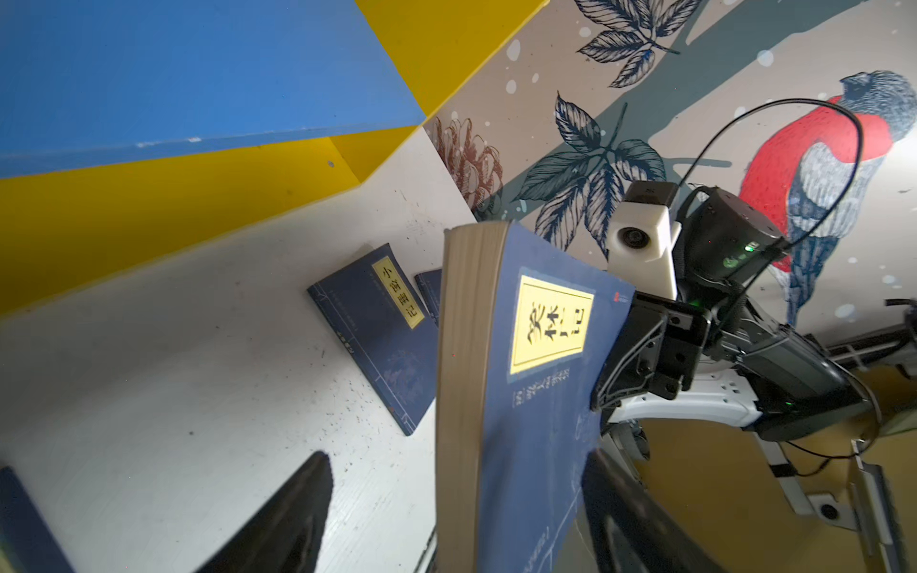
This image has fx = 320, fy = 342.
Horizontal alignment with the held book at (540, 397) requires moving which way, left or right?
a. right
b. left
a

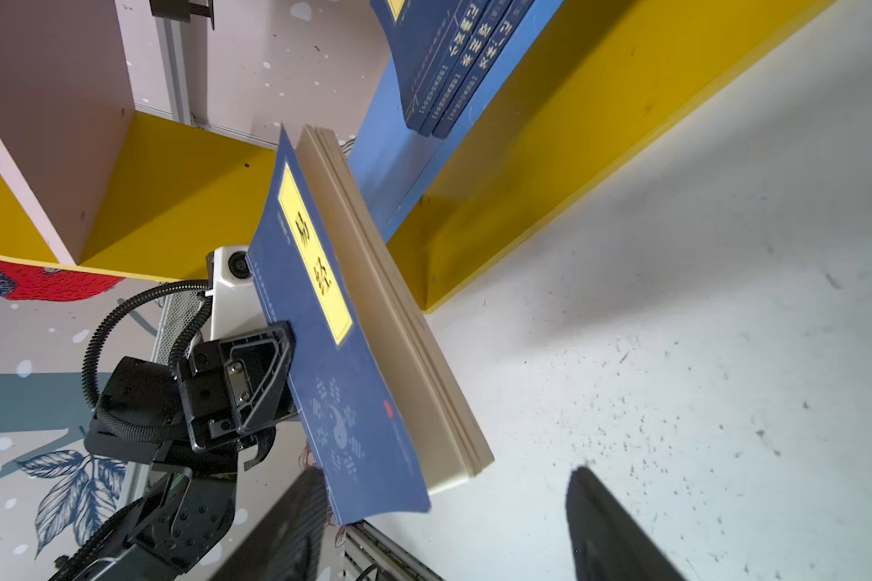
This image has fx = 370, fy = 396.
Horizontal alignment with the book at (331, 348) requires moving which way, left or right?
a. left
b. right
a

